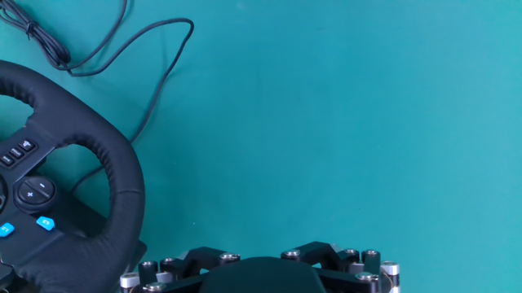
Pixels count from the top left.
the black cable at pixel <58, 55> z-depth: 0.422 m.
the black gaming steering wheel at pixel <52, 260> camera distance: 0.282 m.
